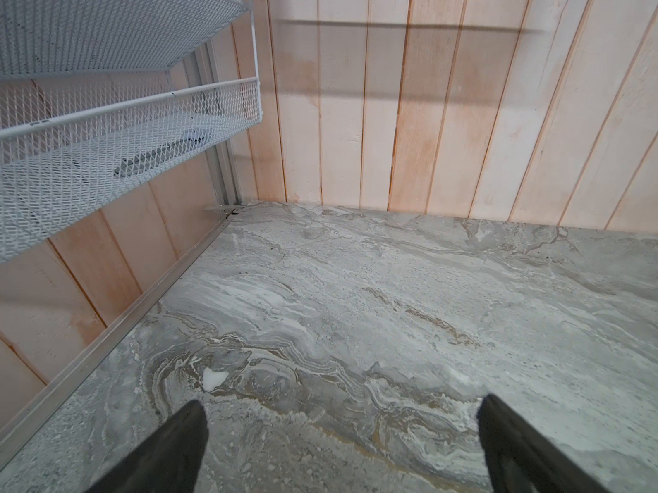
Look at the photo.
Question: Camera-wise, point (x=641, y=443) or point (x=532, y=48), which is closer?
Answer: point (x=641, y=443)

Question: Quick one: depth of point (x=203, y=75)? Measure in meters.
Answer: 0.419

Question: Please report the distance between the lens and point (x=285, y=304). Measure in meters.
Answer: 0.296

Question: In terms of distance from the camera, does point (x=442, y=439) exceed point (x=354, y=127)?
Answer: no

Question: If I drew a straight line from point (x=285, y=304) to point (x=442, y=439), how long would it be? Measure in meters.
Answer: 0.179

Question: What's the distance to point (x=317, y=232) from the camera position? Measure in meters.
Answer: 0.408

